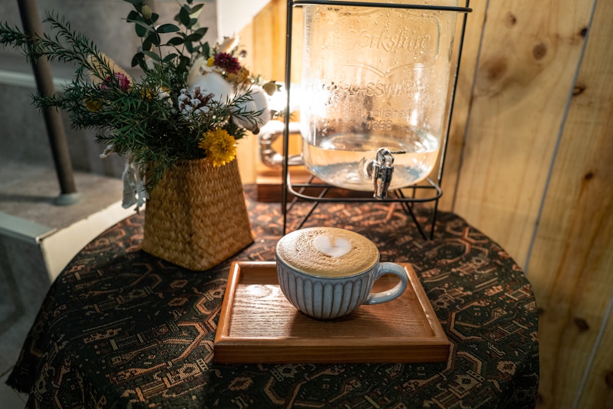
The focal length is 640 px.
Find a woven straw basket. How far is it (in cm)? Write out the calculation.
Pixel: (197, 216)
Edge pixels: (164, 259), (236, 164)
Apparent size = √((236 − 164)² + (259 − 164)²) = 119 px
True size ≈ 14.7 cm
Distance = focal length × true size ÷ apparent size = 640 × 14.7 ÷ 119 = 79.1 cm
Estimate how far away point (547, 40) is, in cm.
89.2
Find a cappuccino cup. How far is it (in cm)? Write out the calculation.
Pixel: (332, 271)
Edge pixels: (277, 262), (407, 283)
Apparent size = √((407 − 277)² + (283 − 262)²) = 132 px
True size ≈ 13.6 cm
Distance = focal length × true size ÷ apparent size = 640 × 13.6 ÷ 132 = 65.9 cm
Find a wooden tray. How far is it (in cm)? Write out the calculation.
Pixel: (323, 340)
Edge pixels: (220, 318), (444, 333)
Apparent size = √((444 − 220)² + (333 − 318)²) = 225 px
True size ≈ 23.8 cm
Distance = focal length × true size ÷ apparent size = 640 × 23.8 ÷ 225 = 67.7 cm
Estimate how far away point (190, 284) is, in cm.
76.9
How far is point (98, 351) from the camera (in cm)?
65.3
